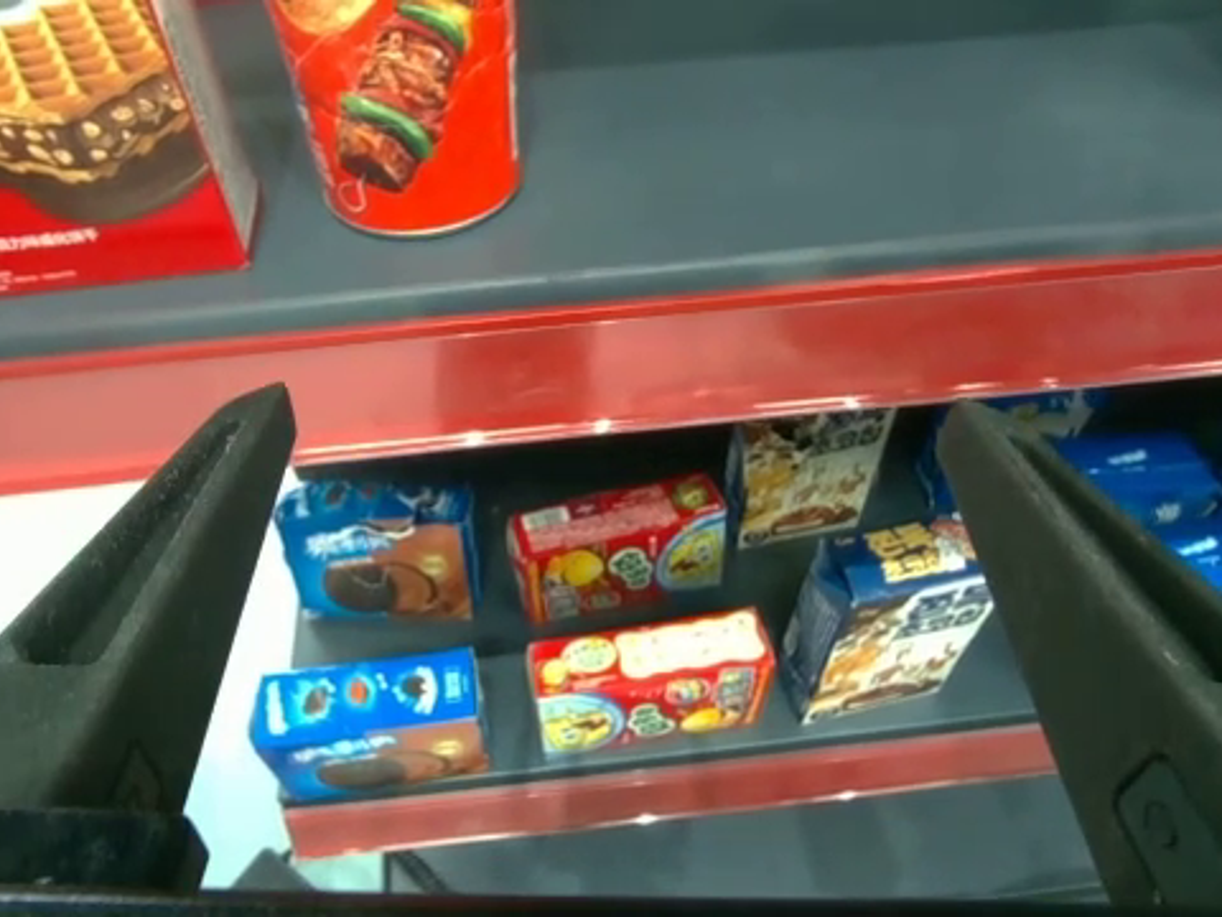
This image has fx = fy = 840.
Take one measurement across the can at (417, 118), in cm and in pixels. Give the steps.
Physical size ≈ 6.4 cm
Edges: (304, 118), (515, 118)
Apparent size = 515 - 304 = 211 px
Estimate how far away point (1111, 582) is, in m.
0.089
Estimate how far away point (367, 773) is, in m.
0.547
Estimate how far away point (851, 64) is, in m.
0.332
